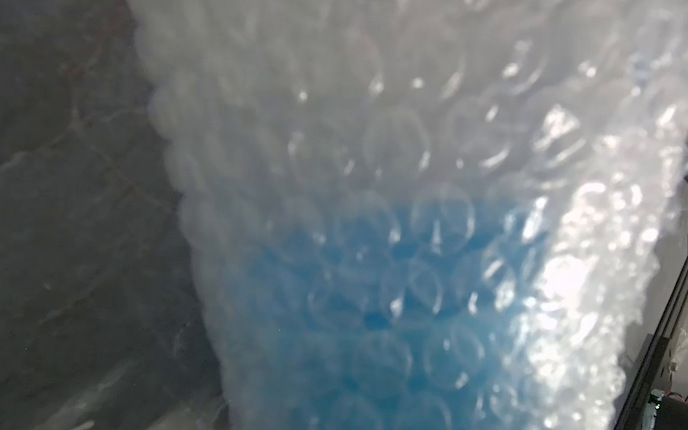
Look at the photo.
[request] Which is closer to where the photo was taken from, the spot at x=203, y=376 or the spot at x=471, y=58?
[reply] the spot at x=471, y=58
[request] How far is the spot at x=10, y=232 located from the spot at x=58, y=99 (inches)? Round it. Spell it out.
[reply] one inch
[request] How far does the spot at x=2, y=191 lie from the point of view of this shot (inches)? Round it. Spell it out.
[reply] four inches
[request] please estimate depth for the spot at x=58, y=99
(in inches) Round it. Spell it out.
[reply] four inches
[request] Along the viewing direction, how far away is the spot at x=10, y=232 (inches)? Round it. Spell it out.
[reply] four inches
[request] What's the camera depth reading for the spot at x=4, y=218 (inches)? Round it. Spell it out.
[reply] four inches
